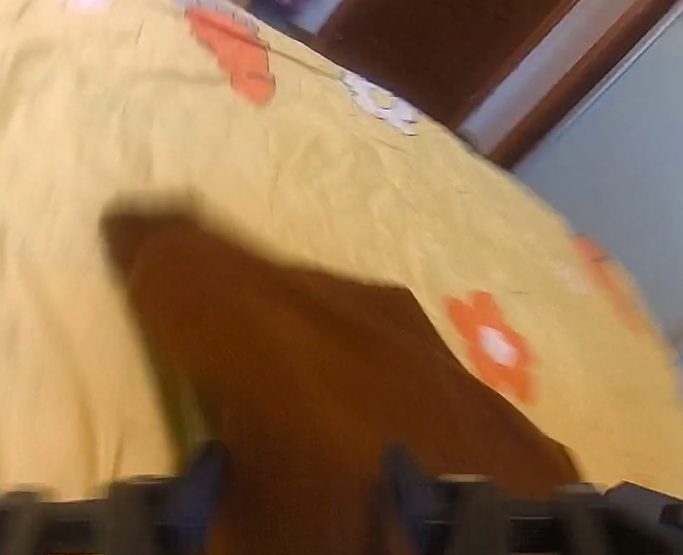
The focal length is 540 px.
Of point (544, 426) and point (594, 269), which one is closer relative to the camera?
point (544, 426)

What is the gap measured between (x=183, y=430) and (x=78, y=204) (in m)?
0.112

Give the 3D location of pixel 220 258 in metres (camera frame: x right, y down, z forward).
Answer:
(-0.054, -0.009, 0.240)

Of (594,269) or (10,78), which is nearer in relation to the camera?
(10,78)

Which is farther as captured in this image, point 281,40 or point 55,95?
point 281,40

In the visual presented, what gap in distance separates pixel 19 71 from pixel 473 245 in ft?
1.224

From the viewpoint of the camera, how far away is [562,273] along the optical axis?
58.4cm

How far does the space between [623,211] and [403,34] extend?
1.497 m

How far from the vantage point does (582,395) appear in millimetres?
425

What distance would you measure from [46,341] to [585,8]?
2.610 m

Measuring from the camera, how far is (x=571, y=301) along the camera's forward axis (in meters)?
0.549

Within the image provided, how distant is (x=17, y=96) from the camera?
0.234 metres

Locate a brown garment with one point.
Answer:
(313, 362)

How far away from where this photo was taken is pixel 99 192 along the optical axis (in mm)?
233

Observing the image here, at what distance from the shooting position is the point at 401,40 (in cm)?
226.4

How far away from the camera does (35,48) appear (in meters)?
0.265

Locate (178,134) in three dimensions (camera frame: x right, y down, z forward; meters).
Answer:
(-0.094, -0.086, 0.303)

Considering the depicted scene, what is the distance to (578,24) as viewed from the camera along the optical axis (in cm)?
211.5
